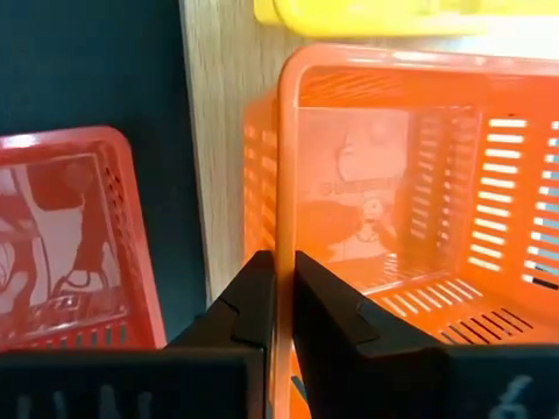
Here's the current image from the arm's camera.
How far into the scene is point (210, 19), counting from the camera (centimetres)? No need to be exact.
Looks like 14 centimetres.
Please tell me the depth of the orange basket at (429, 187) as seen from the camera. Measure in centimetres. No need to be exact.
20 centimetres from the camera.
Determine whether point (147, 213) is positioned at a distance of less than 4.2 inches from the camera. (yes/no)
no
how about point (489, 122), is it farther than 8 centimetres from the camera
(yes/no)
yes
